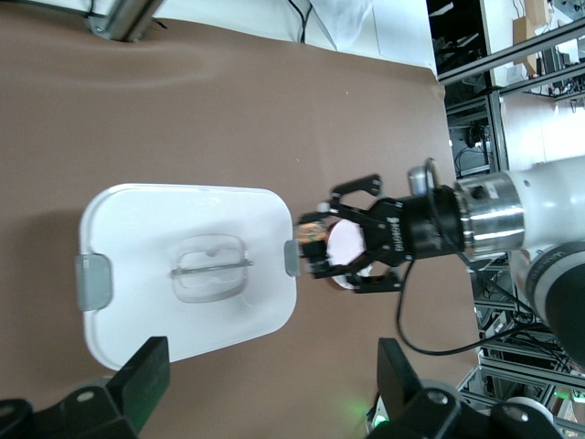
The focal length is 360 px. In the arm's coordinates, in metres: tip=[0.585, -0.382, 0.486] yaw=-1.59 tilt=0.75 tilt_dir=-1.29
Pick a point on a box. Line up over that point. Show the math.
Box: at (147, 310)
Where the gripper would land: (99, 304)
Gap right in the image ≈ 0.057 m
Gap up in the image ≈ -0.012 m
Image right, in the arm's axes = (cos(yaw), sin(yaw)) = (cos(-1.59), sin(-1.59)) = (-0.019, -1.000)
Image up, in the arm's axes = (-sin(yaw), cos(yaw)) = (1.000, -0.019)
Move = gap right × image right + gap up × image up = 0.057 × (-0.019, -1.000) + (-0.012) × (1.000, -0.019) = (-0.013, -0.057) m
New position = tip + move = (0.585, -0.382) + (-0.013, -0.057) = (0.572, -0.439) m
Distance to move = √((-0.013)² + (-0.057)²) = 0.058 m
Lined up before moving (within 0.02 m)? 0.058 ≥ 0.02, so no
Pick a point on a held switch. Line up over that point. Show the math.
Held switch: at (316, 245)
Where the gripper would land: (99, 304)
Gap right in the image ≈ 0.209 m
Gap up in the image ≈ 0.067 m
Image right, in the arm's axes = (cos(yaw), sin(yaw)) = (cos(-1.59), sin(-1.59)) = (-0.019, -1.000)
Image up, in the arm's axes = (-sin(yaw), cos(yaw)) = (1.000, -0.019)
Move = gap right × image right + gap up × image up = 0.209 × (-0.019, -1.000) + 0.067 × (1.000, -0.019) = (0.063, -0.210) m
New position = tip + move = (0.585, -0.382) + (0.063, -0.210) = (0.648, -0.592) m
Distance to move = √(0.063² + (-0.210)²) = 0.219 m
Lined up before moving (within 0.02 m)? 0.219 ≥ 0.02, so no
